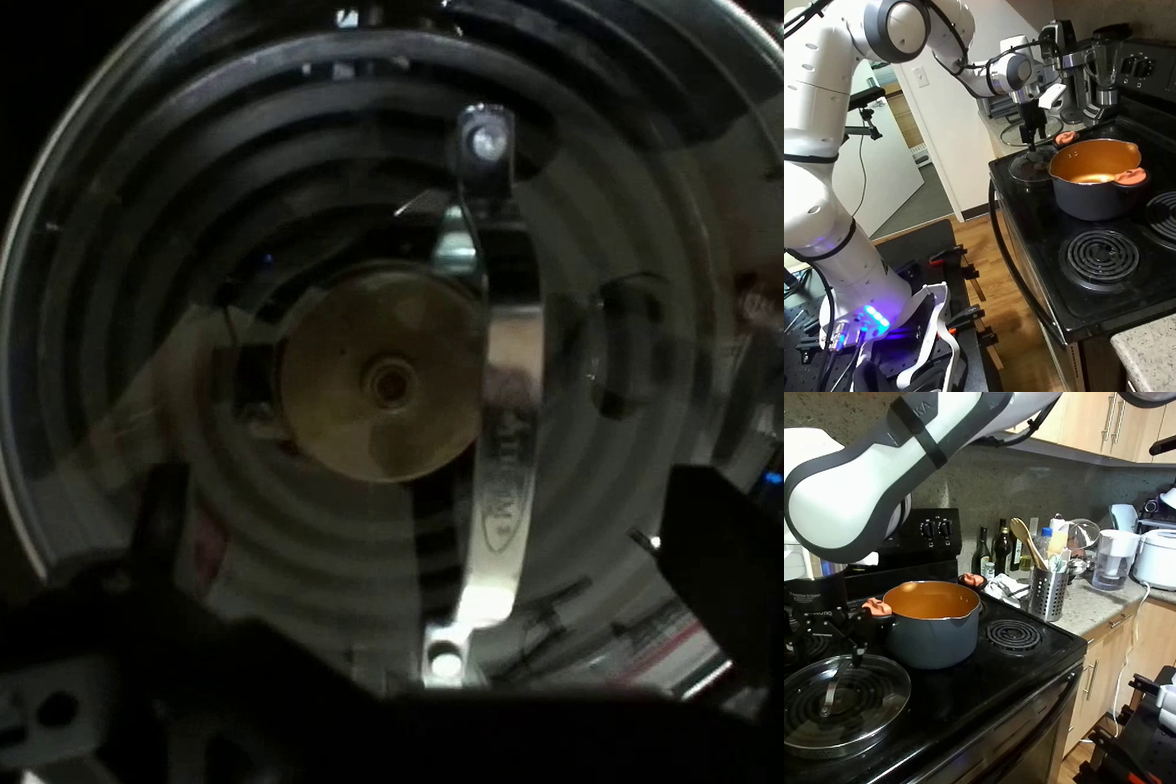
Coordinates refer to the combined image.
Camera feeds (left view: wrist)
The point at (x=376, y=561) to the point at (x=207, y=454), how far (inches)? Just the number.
2.4

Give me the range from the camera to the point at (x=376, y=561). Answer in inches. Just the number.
10.3

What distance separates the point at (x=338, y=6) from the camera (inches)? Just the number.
8.6

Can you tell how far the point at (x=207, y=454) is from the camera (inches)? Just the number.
9.6

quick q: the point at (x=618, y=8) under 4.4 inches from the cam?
Nope.

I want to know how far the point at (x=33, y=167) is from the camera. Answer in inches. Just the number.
8.5

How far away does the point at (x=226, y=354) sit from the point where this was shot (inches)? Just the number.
9.3

